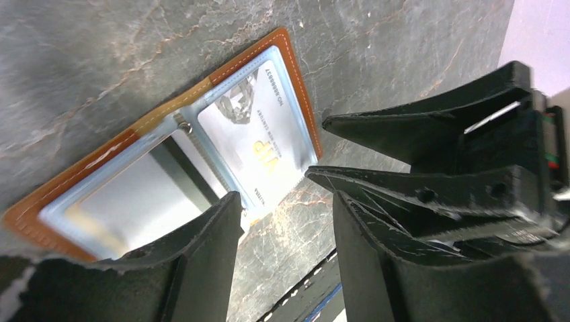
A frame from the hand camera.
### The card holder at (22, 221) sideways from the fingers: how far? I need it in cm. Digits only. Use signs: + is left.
+10.4

